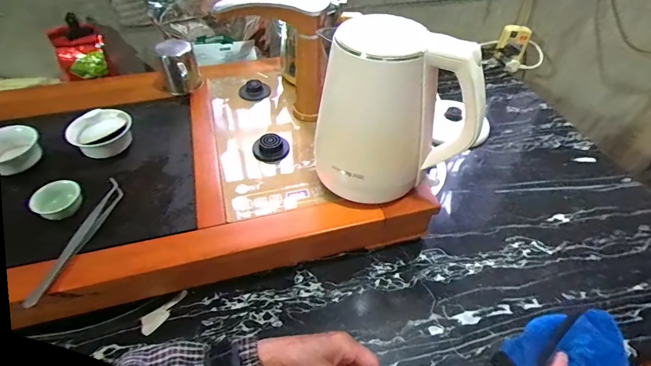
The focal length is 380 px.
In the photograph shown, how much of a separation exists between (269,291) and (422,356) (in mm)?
212

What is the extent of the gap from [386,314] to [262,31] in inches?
25.52

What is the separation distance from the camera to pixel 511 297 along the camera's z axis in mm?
512

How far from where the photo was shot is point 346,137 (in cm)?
46.7

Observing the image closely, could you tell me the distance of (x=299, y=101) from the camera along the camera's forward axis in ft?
2.154

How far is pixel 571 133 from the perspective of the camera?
30.07 inches

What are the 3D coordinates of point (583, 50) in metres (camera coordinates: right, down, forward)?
(0.810, -0.414, 1.196)

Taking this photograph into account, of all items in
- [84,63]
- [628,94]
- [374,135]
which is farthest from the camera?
[628,94]

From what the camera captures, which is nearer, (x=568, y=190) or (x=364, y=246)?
(x=364, y=246)

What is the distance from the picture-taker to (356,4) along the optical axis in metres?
0.929

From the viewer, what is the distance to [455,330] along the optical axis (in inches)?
18.85

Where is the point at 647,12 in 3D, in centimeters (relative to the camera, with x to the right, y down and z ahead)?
(98.6, -52.2, 116.7)

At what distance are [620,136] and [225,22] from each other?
5.504 ft

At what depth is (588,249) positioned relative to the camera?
1.867ft

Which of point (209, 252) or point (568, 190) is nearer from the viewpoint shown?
point (209, 252)

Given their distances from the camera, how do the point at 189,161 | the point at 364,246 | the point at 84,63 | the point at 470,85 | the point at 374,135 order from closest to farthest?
the point at 470,85, the point at 374,135, the point at 364,246, the point at 189,161, the point at 84,63

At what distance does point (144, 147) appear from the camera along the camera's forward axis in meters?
0.626

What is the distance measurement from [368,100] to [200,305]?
34.3 cm

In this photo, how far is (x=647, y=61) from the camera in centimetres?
132.5

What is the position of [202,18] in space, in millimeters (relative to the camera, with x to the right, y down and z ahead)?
(-264, -353, 816)

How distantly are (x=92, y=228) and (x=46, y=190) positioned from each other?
3.99 inches

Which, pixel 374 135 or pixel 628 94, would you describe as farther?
pixel 628 94

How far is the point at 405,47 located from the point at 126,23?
2.530 feet
